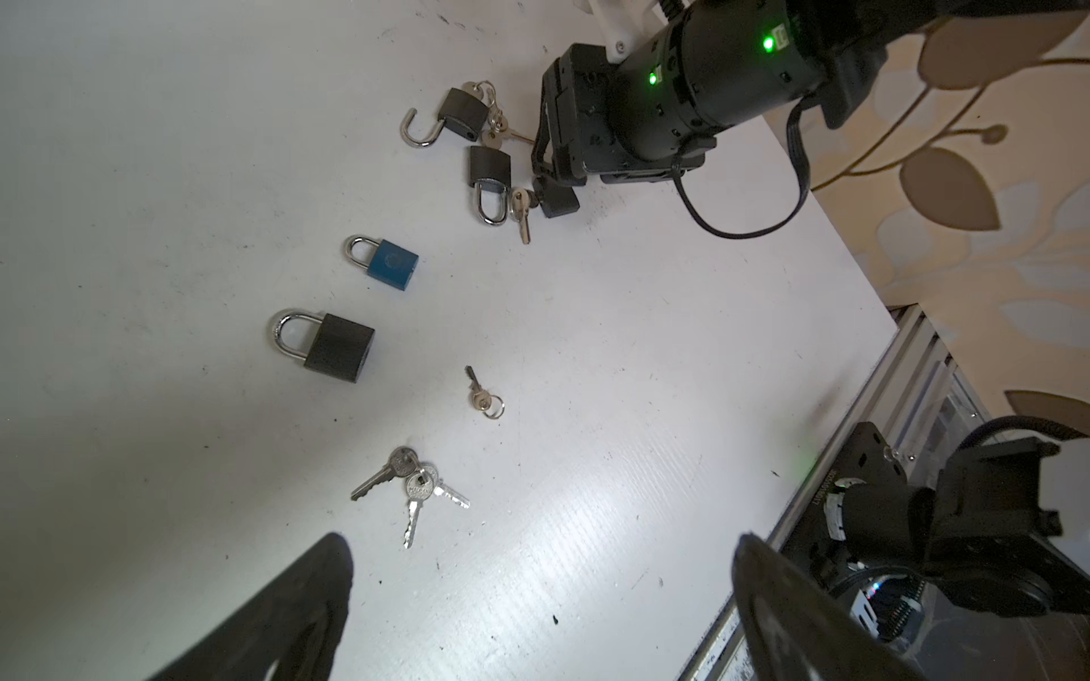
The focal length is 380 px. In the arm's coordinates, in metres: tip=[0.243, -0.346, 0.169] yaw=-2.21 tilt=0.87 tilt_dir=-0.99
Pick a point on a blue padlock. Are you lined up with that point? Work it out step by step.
Blue padlock: pixel (392, 263)
Spot straight below the gripper: (443, 513)
Offset right in the image ≈ -0.045 m
Offset up in the image ≈ 0.141 m
Image right, in the arm's axes = (cos(yaw), sin(yaw)) = (cos(-2.21), sin(-2.21)) = (-0.597, -0.803)
Image up, in the arm's axes = (-sin(yaw), cos(yaw)) = (0.803, -0.597)
Move = offset right · image right + offset up · image up = -0.045 · (-0.597, -0.803) + 0.141 · (0.803, -0.597) = (0.140, -0.048) m
Target = tip + move = (0.243, -0.346) + (0.140, -0.048) = (0.383, -0.394) m
Distance to move = √(0.140² + (-0.048)²) = 0.148 m
Lined up (within 0.02 m)? 0.148 ≥ 0.02, so no
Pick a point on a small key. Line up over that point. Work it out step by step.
Small key: pixel (520, 197)
Spot straight below the gripper: (443, 513)
Offset right in the image ≈ 0.041 m
Offset up in the image ≈ 0.215 m
Image right, in the arm's axes = (cos(yaw), sin(yaw)) = (cos(-2.21), sin(-2.21)) = (-0.597, -0.803)
Image up, in the arm's axes = (-sin(yaw), cos(yaw)) = (0.803, -0.597)
Move = offset right · image right + offset up · image up = 0.041 · (-0.597, -0.803) + 0.215 · (0.803, -0.597) = (0.148, -0.161) m
Target = tip + move = (0.243, -0.346) + (0.148, -0.161) = (0.391, -0.507) m
Distance to move = √(0.148² + (-0.161)²) = 0.219 m
Already lined up (within 0.02 m)? 0.219 ≥ 0.02, so no
